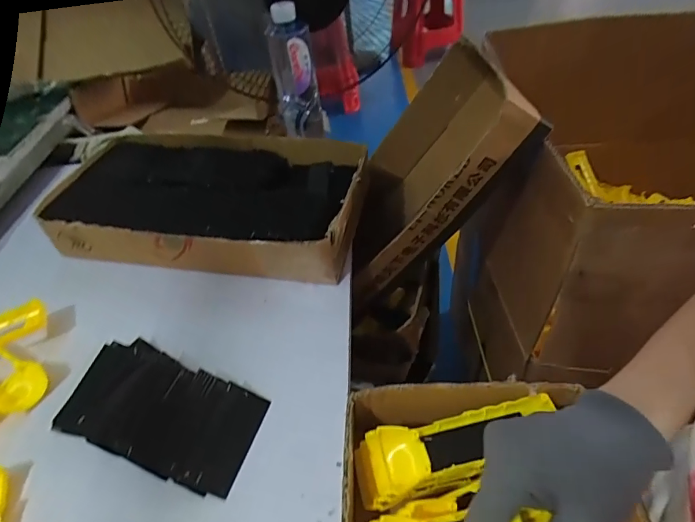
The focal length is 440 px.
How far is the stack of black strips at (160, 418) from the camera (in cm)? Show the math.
Opposite edges: (82, 378), (247, 454)
True size ~ 17.4 cm
Apparent size = sqrt((247 - 82)**2 + (454 - 378)**2) = 182 px
Depth = focal length * true size / apparent size = 440 * 17.4 / 182 = 42.1 cm
